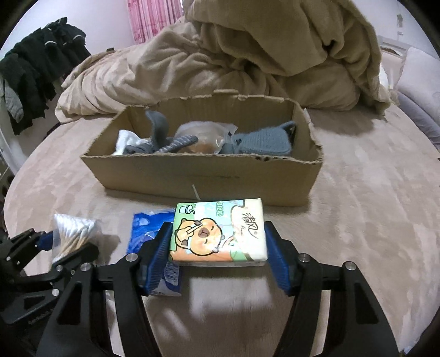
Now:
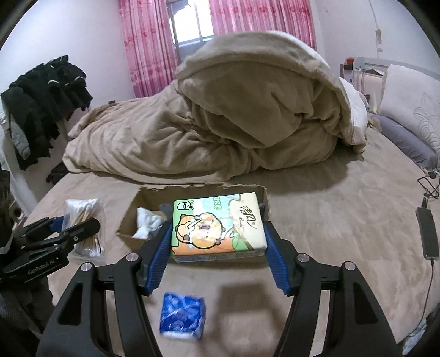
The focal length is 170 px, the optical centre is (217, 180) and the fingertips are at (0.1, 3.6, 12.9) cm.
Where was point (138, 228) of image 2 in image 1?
[116, 150]
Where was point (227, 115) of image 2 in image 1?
[245, 25]
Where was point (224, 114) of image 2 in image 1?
[241, 25]
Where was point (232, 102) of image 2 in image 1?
[252, 8]
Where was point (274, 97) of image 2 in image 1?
[303, 9]
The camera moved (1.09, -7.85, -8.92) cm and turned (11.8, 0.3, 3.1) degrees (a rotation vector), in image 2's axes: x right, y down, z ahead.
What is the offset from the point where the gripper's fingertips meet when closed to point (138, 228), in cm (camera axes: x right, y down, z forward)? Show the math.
Match in image 1: (116, 150)
Lens distortion: too large to triangulate
Depth by eye ≈ 29.2 cm
Right of the camera ≈ -15.2 cm
Down from the camera ≈ 9.3 cm
Offset = (right, down, depth) - fingertips = (-15.2, 9.3, 29.2) - (0.1, 3.6, 12.9) = (-15.3, 5.7, 16.3) cm
Is that point where the fingertips would close? no
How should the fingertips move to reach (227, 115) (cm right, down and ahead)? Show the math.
Match in image 1: (245, 25)
Lens distortion: too large to triangulate
Depth by eye ≈ 32.2 cm
Right of the camera ≈ 2.1 cm
Down from the camera ≈ -12.9 cm
Offset = (right, down, depth) - fingertips = (2.1, -12.9, 32.2) - (0.1, 3.6, 12.9) = (2.0, -16.5, 19.3) cm
Is that point where the fingertips would close? no
